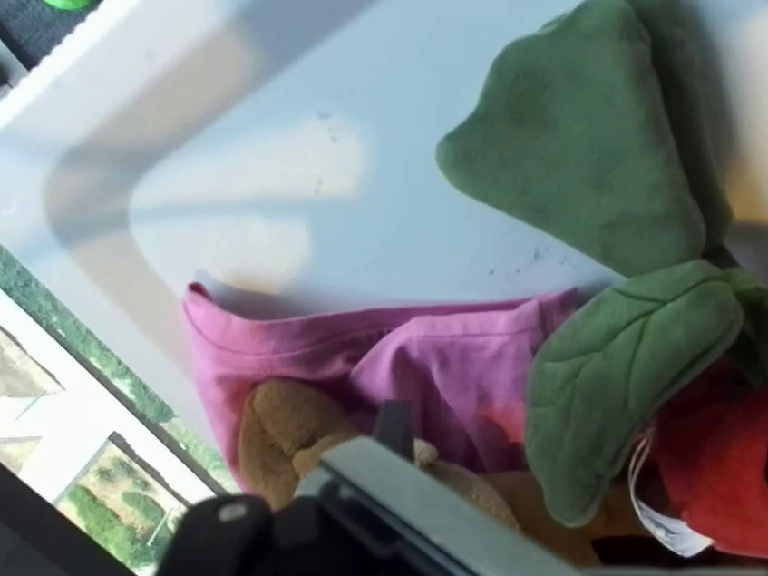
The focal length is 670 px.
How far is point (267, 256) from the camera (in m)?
0.243
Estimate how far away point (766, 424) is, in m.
0.186
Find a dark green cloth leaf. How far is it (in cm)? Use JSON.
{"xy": [652, 329], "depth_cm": 17.1}
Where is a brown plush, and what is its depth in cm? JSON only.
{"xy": [294, 424], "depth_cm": 23.3}
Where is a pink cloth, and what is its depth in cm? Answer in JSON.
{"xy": [442, 356], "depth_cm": 24.0}
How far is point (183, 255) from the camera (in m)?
0.246
